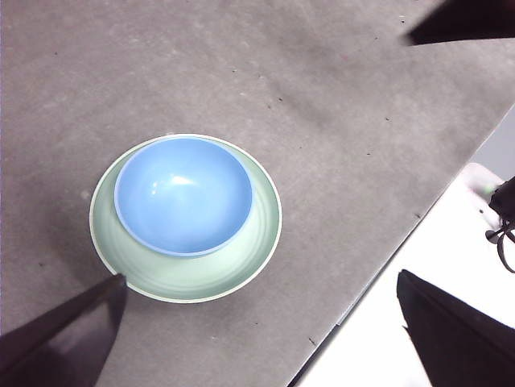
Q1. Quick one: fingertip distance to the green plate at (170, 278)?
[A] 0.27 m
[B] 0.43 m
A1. A

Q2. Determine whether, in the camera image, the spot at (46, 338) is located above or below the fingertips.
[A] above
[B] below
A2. B

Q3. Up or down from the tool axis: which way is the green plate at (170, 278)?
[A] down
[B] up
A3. A

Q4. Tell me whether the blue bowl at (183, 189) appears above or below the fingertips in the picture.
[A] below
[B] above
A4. B

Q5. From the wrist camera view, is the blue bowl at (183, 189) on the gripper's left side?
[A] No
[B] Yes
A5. B

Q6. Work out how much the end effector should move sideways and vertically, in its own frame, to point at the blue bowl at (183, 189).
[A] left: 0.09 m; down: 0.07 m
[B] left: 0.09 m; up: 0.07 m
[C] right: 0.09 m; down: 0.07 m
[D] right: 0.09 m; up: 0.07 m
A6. A

